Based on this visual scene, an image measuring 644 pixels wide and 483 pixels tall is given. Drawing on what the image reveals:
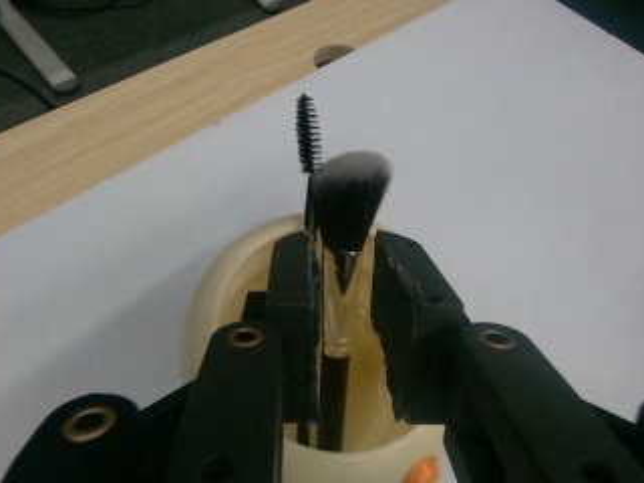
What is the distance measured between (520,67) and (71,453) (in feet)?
1.467

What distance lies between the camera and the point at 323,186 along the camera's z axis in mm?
141

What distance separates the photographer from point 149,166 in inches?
11.21

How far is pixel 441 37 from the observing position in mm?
407

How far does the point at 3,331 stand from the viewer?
8.64 inches

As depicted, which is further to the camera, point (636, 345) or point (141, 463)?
point (636, 345)

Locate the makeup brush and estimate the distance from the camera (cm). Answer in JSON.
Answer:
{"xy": [353, 202], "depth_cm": 14.2}

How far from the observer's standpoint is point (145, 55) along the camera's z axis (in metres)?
1.299

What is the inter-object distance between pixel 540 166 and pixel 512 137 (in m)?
0.032

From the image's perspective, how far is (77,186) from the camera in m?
0.293

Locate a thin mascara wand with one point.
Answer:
(308, 135)

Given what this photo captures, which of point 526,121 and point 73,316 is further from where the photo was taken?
point 526,121

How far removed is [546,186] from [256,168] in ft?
0.709

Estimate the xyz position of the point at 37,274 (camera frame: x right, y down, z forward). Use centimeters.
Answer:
(-15.9, 1.9, 23.7)

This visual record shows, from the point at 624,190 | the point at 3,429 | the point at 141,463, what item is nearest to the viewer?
the point at 141,463

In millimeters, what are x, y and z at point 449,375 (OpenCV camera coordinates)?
(22, 23, 76)

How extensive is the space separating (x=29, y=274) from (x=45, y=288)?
0.013 meters

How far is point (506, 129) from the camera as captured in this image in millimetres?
357

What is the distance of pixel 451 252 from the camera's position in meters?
0.289
